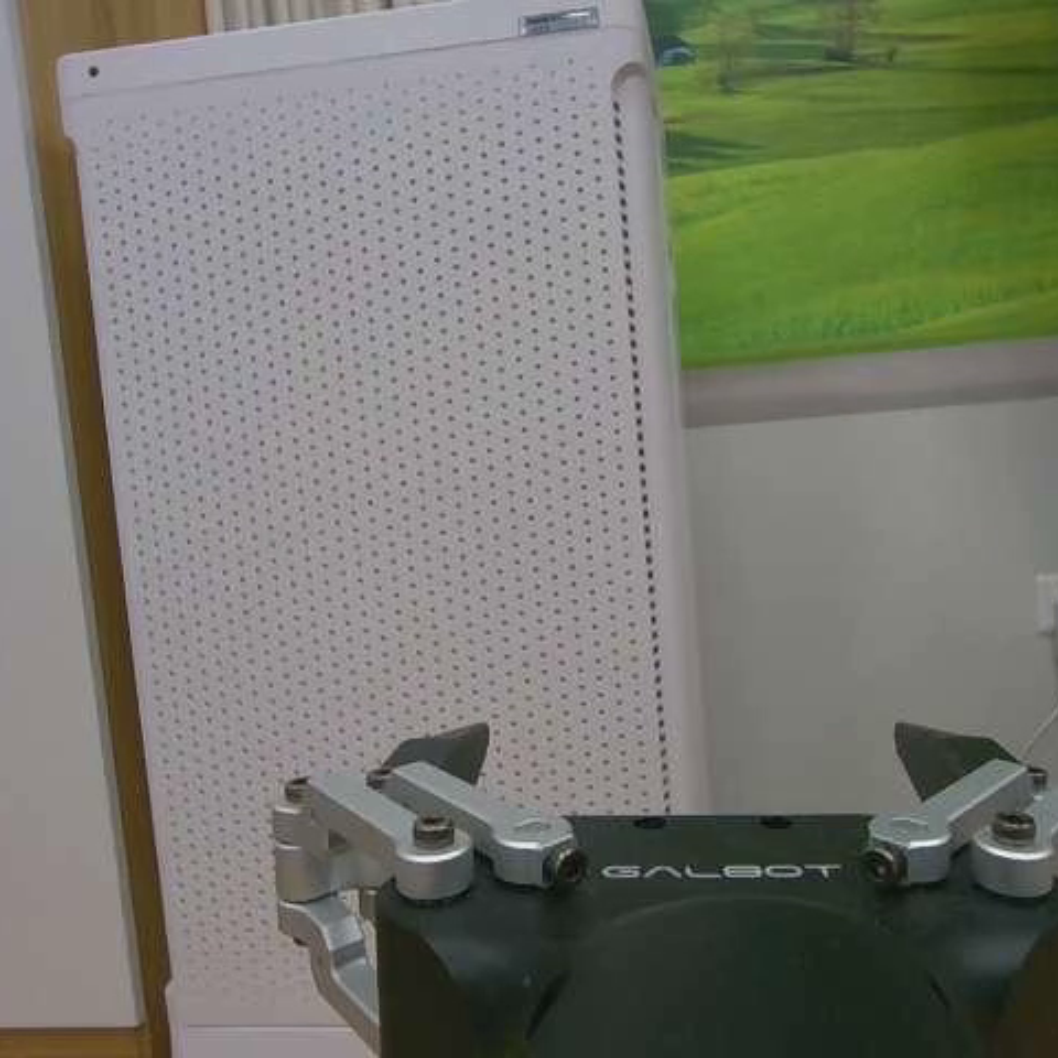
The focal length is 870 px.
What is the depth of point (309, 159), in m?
0.80
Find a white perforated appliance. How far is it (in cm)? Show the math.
Position in the image: (384, 508)
Opposite edges: (124, 555), (681, 484)
Span in the image = sqrt((681 - 124)^2 + (555 - 484)^2) = 562 px
Real span ≈ 55.9 cm
Depth = focal length * real span / span in the image = 870 * 55.9 / 562 = 86.5 cm
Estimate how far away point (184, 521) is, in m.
0.85
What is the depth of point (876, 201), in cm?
124.5
